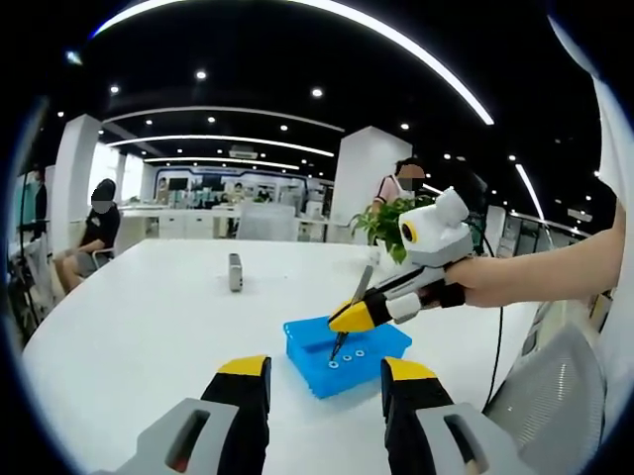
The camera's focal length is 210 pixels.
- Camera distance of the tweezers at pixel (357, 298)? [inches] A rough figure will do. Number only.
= 9
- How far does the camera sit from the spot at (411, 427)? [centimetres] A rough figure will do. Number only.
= 5
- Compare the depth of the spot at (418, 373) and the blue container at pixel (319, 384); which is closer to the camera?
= spot at (418, 373)
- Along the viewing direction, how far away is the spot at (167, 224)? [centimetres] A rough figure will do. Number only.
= 201
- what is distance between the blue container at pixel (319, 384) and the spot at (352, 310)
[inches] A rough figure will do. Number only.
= 4
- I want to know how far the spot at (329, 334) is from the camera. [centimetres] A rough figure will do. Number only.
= 34
